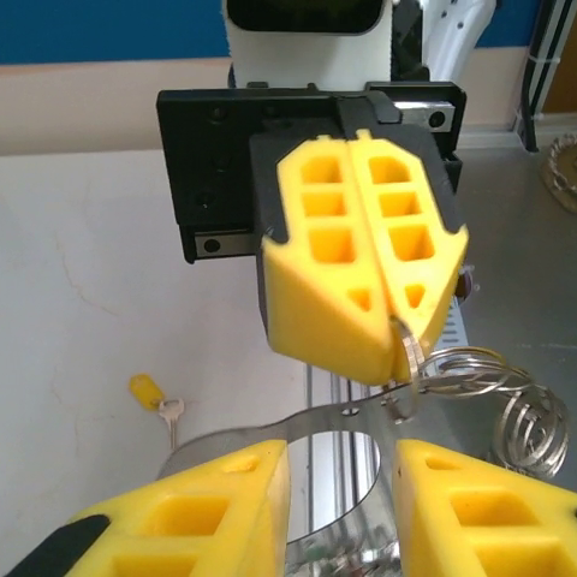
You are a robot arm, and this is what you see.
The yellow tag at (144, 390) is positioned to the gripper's left.
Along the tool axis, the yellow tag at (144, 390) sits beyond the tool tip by thirty-two centimetres.
